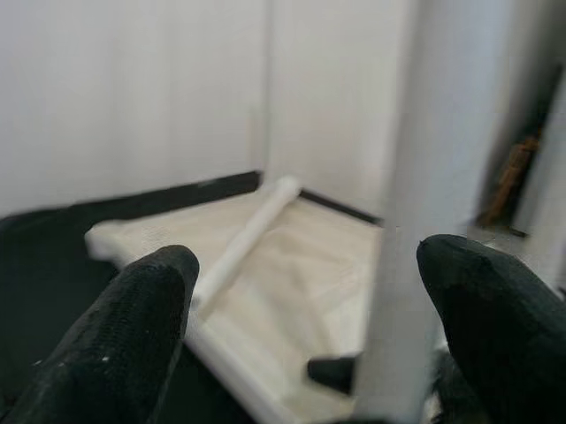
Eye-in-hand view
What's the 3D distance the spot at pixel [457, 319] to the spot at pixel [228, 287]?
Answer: Approximately 40.5 centimeters.
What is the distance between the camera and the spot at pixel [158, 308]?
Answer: Approximately 7.4 centimeters.
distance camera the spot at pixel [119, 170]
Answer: Approximately 79.1 centimeters.
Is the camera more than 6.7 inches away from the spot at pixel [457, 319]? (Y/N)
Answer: N.
